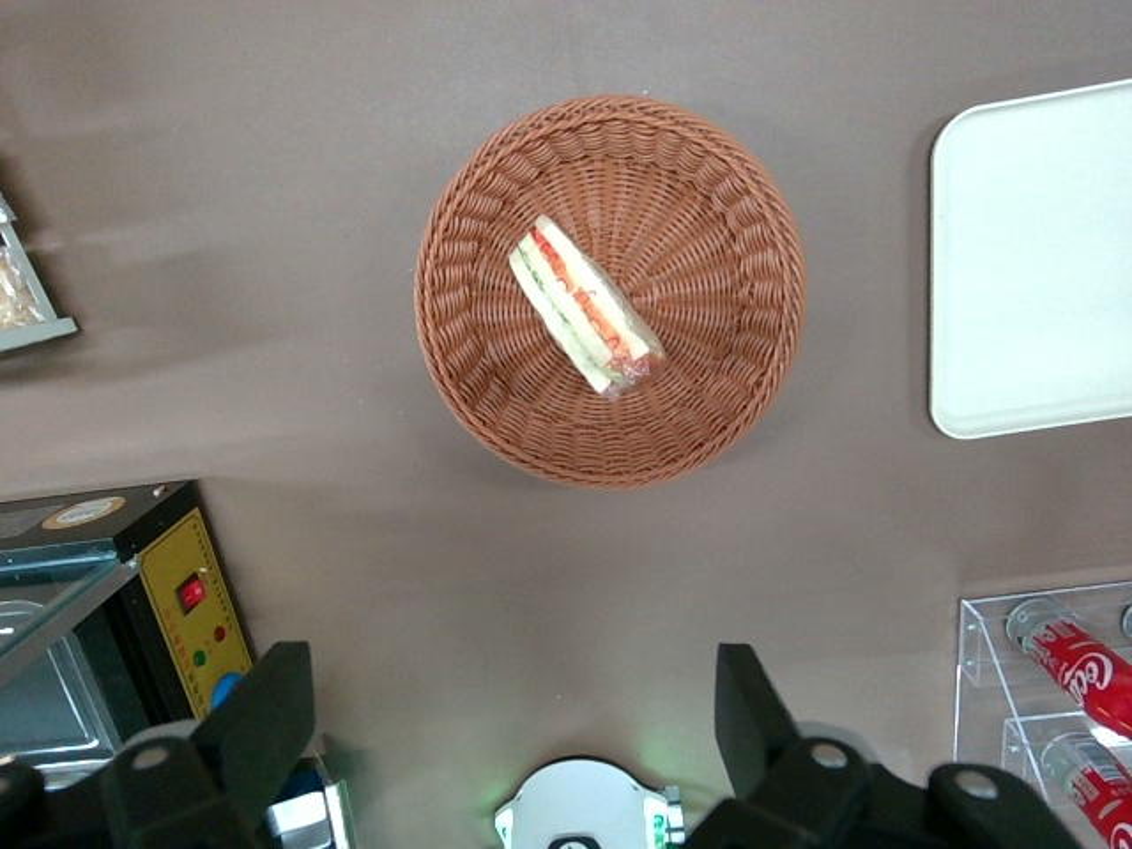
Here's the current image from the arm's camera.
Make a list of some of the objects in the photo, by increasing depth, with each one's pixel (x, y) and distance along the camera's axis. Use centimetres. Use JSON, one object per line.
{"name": "wrapped sandwich", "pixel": [579, 305], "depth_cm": 47.7}
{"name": "brown wicker basket", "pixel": [694, 229], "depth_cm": 53.2}
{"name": "white tray", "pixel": [1032, 282], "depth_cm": 55.2}
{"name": "clear plastic package", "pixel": [18, 306], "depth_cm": 56.4}
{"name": "red soda bottle", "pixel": [1046, 630], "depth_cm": 61.4}
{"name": "clear acrylic rack", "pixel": [1007, 706], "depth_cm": 68.8}

